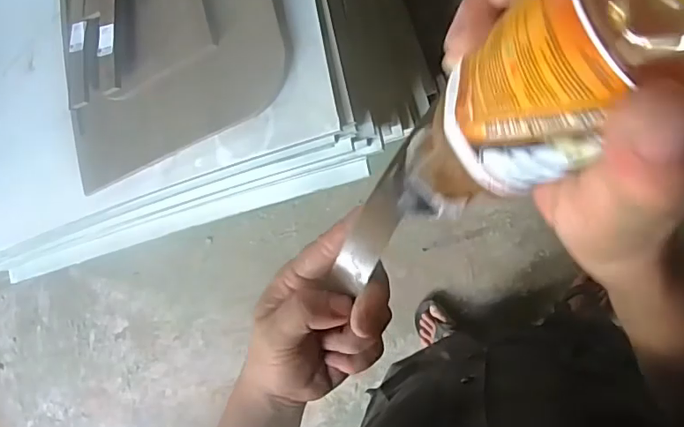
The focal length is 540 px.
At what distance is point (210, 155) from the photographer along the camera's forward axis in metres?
0.94

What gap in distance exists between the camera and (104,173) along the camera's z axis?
997 millimetres

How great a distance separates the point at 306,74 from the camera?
0.90 m

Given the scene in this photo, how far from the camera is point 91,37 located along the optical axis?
95.2 cm

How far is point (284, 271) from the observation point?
1.071 feet

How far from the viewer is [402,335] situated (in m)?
1.46

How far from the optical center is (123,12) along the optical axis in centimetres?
94.0

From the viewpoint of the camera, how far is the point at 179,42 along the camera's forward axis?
0.94 metres
